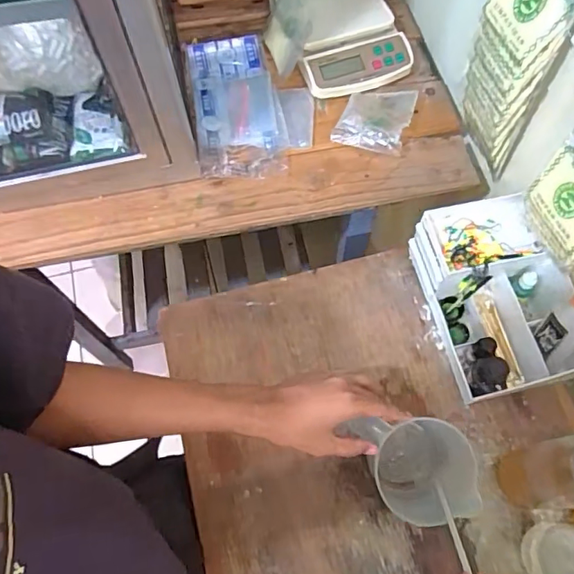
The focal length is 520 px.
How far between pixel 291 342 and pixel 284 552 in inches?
9.47

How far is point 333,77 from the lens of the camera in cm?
71.6

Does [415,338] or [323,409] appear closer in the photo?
[323,409]

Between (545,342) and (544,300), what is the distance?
0.319 feet

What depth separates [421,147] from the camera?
0.687 meters

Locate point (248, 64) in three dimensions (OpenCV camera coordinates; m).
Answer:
(-0.055, -0.325, 0.744)

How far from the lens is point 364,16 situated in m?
0.719

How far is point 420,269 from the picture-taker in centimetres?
68.4

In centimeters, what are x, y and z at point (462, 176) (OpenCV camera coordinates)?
(23.3, -14.8, 67.6)

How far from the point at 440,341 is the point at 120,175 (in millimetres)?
455

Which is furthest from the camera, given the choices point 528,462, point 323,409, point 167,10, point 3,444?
point 167,10

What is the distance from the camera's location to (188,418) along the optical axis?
460mm

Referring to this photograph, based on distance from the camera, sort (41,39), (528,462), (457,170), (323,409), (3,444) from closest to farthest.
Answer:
(3,444)
(323,409)
(528,462)
(41,39)
(457,170)

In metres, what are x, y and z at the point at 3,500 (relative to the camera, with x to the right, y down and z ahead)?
(-0.135, 0.102, 0.254)

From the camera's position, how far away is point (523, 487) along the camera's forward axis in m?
0.534

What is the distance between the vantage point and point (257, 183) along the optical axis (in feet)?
2.213

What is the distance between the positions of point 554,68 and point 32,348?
54.8 cm

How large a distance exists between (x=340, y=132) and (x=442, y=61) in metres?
0.259

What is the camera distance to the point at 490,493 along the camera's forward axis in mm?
595

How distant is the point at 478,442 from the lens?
628mm

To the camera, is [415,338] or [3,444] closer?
[3,444]

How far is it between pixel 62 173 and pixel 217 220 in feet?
0.613
